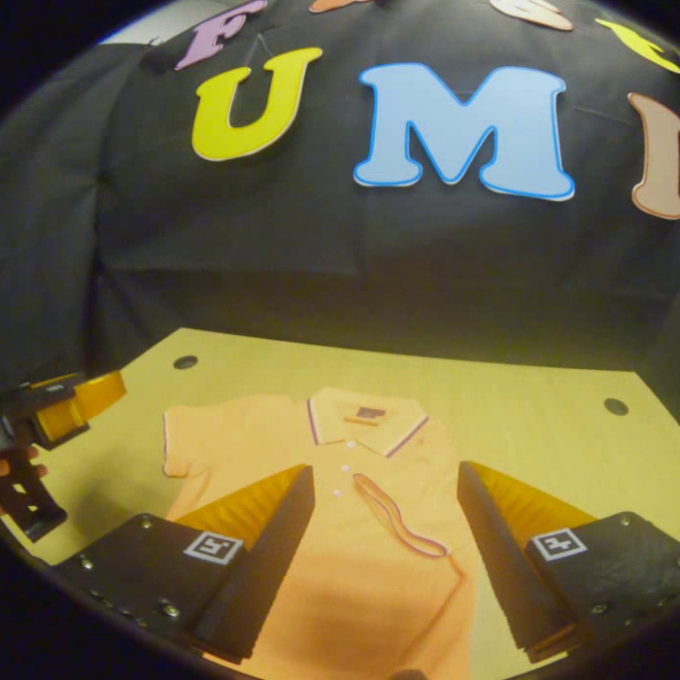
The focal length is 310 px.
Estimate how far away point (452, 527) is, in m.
0.258
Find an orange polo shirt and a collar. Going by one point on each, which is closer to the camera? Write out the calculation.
Orange polo shirt: at (403, 518), depth ≈ 26.7 cm
Collar: at (377, 421), depth ≈ 42.8 cm
Comparison: 26.7 < 42.8
Closer: orange polo shirt
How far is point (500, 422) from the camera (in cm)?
43.9
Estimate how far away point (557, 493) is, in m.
0.300
